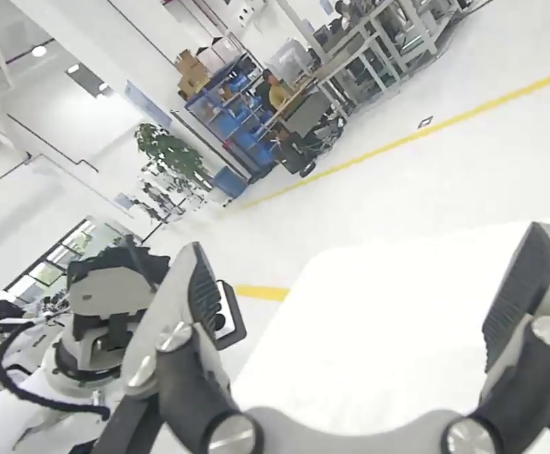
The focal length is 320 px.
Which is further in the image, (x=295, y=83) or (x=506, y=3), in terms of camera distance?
(x=295, y=83)

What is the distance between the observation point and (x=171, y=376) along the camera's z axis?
81mm

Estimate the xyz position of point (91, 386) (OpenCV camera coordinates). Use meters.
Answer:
(-0.154, 0.142, 0.334)

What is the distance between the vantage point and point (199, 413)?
0.220 feet

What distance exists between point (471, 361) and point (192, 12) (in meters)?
8.145

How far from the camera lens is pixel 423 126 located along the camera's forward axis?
2.291 metres

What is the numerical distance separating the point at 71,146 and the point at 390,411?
7.794m

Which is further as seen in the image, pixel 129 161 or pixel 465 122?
pixel 129 161

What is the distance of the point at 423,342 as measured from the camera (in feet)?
1.069

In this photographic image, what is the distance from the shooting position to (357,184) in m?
2.505

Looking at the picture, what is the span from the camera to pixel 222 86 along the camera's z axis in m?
5.067

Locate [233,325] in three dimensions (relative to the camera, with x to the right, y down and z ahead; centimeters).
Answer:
(-3.7, 10.2, 34.7)

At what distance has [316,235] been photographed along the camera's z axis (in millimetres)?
2447

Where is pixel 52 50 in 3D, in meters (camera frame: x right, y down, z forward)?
(-3.837, -3.215, 6.888)

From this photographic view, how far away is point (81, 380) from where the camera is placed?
1.086 feet

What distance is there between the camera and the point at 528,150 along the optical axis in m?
1.249

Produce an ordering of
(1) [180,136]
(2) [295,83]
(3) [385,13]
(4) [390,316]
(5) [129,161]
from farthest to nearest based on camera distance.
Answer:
(5) [129,161], (1) [180,136], (2) [295,83], (3) [385,13], (4) [390,316]

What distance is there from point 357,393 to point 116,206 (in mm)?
7419

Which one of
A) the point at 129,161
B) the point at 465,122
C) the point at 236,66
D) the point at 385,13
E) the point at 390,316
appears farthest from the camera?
the point at 129,161

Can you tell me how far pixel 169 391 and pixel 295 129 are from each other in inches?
165.15

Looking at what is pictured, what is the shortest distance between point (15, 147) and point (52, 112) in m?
0.855

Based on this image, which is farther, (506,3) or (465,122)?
(506,3)

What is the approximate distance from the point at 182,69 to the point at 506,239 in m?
5.460
